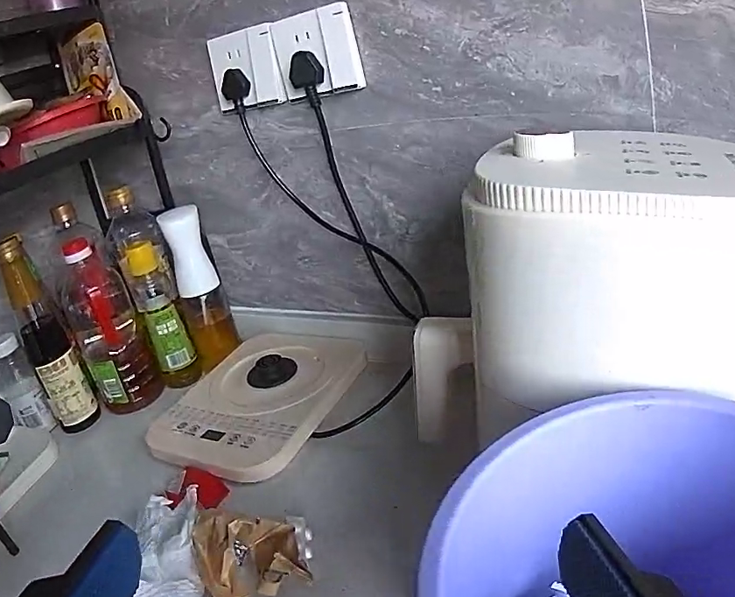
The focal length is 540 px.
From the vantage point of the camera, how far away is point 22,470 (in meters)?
0.499

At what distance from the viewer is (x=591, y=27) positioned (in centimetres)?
38.0

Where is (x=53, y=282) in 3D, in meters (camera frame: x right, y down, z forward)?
(-0.417, -0.033, 0.634)

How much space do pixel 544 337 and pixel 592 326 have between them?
0.027 meters

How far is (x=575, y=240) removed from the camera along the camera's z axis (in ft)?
0.766

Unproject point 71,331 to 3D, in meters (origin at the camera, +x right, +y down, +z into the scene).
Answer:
(-0.360, 0.031, 0.585)

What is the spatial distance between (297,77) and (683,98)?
35.1 centimetres

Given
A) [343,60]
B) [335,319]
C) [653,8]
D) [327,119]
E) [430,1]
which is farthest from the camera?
[335,319]

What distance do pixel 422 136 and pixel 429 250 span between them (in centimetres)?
11.8

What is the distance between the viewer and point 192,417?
528mm

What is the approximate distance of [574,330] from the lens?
0.251 m

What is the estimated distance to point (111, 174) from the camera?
69.0 cm

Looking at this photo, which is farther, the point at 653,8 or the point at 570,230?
the point at 653,8

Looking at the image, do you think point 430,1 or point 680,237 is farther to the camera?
point 430,1

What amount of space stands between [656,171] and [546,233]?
0.082 metres

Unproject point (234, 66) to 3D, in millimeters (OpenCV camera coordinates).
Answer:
(-140, -255, 532)

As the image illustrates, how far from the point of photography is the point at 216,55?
1.758ft

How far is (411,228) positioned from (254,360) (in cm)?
24.0

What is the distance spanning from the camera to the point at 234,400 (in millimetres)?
546

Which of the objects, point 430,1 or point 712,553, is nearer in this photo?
point 712,553

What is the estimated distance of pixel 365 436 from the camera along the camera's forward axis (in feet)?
1.636

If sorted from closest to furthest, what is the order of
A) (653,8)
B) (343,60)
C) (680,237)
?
1. (680,237)
2. (653,8)
3. (343,60)

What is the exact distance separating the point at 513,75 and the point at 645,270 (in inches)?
10.77
